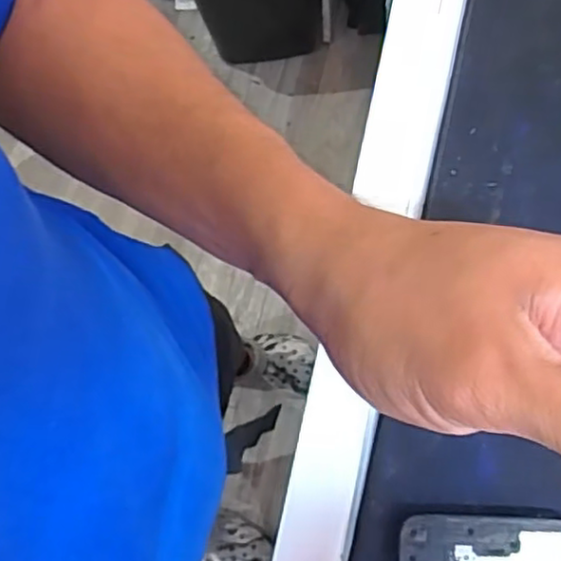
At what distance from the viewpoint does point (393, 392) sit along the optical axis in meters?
0.175

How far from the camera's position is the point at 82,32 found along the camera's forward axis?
0.286 m

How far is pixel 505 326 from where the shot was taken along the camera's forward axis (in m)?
0.161

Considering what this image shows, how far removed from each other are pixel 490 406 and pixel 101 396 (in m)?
0.148

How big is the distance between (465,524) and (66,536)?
0.493ft

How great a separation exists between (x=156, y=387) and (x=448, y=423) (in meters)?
0.169

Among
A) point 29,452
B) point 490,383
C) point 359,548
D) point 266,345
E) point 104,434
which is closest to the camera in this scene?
point 490,383

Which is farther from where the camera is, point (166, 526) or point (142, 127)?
point (166, 526)

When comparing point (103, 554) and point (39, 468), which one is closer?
point (39, 468)

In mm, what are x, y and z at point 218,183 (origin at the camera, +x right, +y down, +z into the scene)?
(-22, -35, 241)

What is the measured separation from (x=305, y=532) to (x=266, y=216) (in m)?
0.145

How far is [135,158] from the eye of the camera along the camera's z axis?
271mm

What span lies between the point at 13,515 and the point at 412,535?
149 mm

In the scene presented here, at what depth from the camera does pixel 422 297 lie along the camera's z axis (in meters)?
0.173

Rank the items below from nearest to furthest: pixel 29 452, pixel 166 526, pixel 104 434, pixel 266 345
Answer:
pixel 29 452 → pixel 104 434 → pixel 166 526 → pixel 266 345

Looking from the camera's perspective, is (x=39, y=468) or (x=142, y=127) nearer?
(x=39, y=468)

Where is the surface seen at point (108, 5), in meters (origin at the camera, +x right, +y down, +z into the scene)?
(-0.074, -0.121, 0.292)

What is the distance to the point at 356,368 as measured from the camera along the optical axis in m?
0.182

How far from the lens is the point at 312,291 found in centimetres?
19.8

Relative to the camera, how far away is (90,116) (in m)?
0.278

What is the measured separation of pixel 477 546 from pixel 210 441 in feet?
0.539

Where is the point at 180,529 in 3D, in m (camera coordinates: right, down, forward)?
(-0.046, 0.119, 0.340)

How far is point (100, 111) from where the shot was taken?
0.273 m
